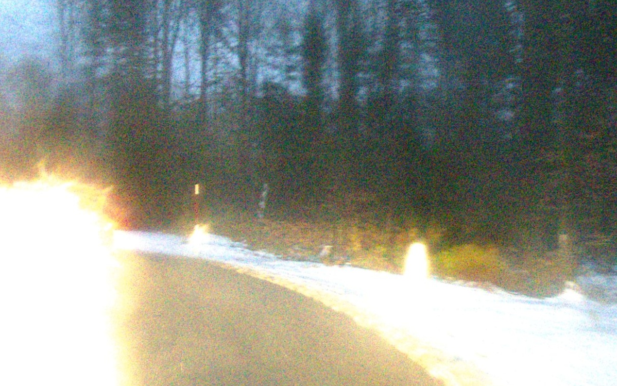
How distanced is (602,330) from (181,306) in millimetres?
6879

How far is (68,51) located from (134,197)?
20038 millimetres

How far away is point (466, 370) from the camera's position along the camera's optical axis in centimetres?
756

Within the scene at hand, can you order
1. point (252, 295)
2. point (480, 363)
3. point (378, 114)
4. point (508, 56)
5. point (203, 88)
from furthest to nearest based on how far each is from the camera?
point (203, 88)
point (378, 114)
point (508, 56)
point (252, 295)
point (480, 363)

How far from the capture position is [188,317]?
486 inches

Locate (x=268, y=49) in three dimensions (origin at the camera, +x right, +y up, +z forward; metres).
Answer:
(-2.88, 9.83, 60.29)

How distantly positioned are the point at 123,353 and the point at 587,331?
25.2 ft

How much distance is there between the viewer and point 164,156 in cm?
4891

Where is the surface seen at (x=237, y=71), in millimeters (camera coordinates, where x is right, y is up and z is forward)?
(-4996, 8187, 59484)

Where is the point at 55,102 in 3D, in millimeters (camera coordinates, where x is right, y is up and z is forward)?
(-16762, 5724, 56694)

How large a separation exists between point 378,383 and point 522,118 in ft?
77.1

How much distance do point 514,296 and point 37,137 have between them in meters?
44.4

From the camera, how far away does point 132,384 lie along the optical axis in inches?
311

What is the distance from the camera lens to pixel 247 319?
39.7 ft

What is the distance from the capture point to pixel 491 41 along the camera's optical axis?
1107 inches

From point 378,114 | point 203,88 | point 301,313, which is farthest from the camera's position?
point 203,88

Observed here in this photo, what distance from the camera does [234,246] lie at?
112ft

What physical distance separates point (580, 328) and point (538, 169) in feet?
52.1

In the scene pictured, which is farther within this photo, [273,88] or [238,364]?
[273,88]

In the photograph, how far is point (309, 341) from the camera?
396 inches

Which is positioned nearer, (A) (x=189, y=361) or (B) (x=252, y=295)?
(A) (x=189, y=361)

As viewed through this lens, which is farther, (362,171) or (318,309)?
(362,171)

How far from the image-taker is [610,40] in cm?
5257
